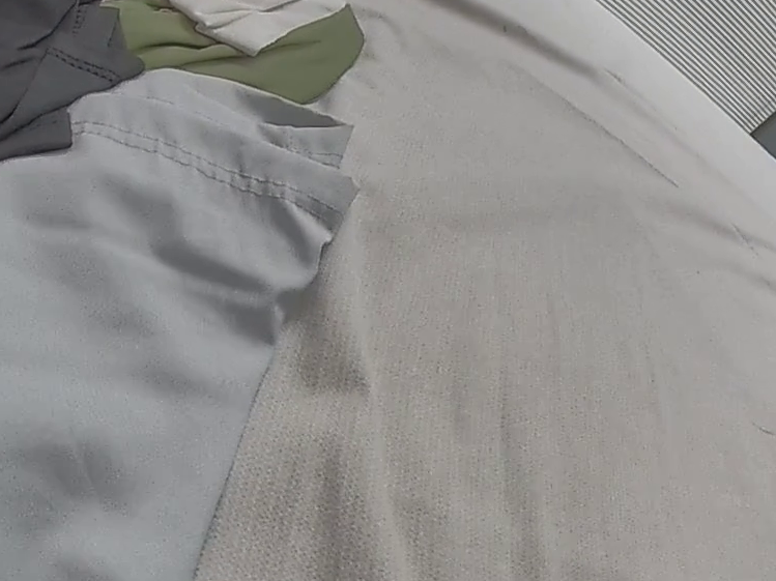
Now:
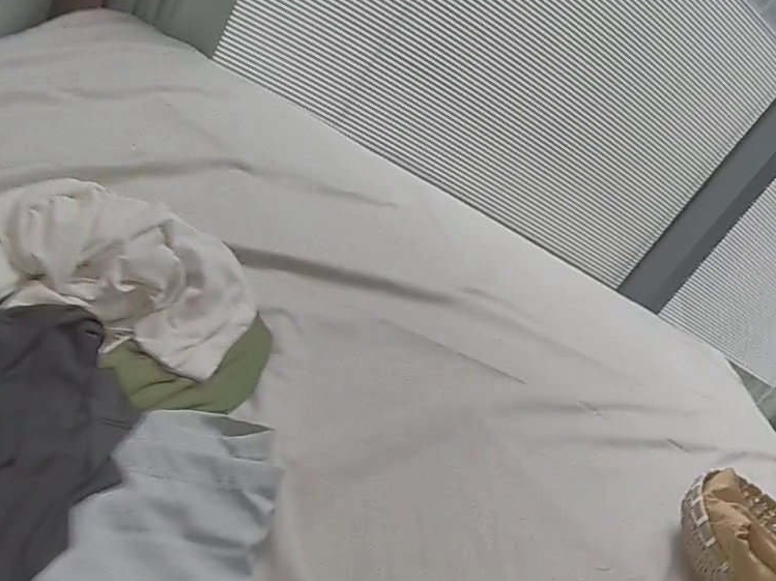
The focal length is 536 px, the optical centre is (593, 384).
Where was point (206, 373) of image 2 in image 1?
[258, 45]
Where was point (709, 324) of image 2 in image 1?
out of view
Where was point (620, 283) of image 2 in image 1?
[748, 132]
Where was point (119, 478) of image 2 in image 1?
[65, 141]
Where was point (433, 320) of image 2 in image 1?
[571, 87]
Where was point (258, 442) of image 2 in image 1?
[322, 140]
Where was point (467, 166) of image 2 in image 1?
out of view
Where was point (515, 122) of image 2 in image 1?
out of view
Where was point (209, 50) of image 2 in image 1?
out of view
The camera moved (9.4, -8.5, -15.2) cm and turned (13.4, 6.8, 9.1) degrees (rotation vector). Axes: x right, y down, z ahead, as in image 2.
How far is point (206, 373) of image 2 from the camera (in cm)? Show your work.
Same point in image 1: (258, 45)
Lens distortion: too large to triangulate
Depth ≈ 38.7 cm
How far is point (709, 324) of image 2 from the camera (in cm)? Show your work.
Same point in image 1: out of view, so can't triangulate
Depth ≈ 176.7 cm
